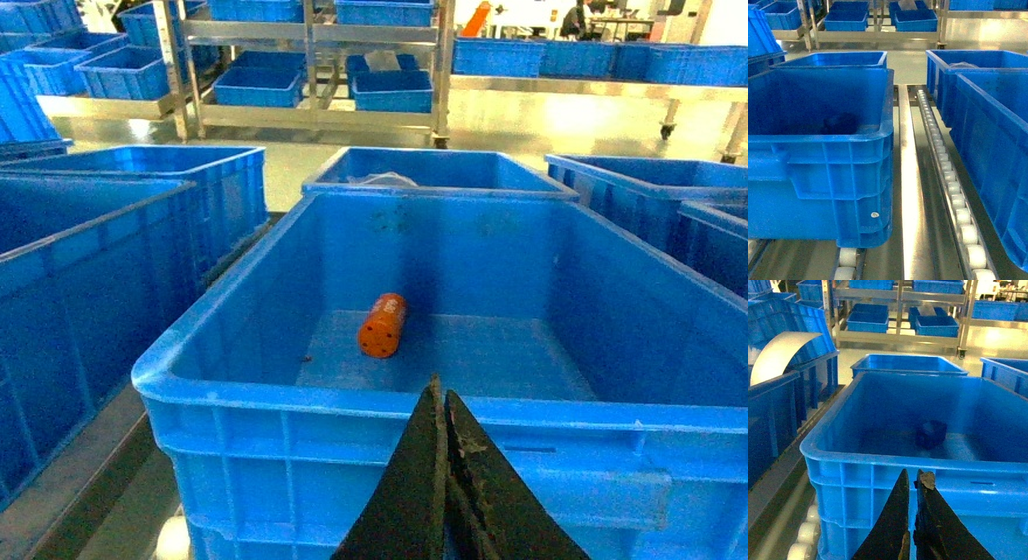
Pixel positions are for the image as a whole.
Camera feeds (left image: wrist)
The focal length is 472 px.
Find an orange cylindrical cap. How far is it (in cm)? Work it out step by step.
Location: (384, 323)
Edge pixels: (366, 320), (402, 329)
Span in the image = √((402 - 366)² + (329 - 320)²) = 37 px
Physical span ≈ 4.1 cm
Depth = focal length · physical span / span in the image = 472 · 4.1 / 37 = 52.3 cm
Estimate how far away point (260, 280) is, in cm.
32.7
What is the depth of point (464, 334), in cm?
57.0
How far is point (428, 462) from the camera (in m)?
0.07
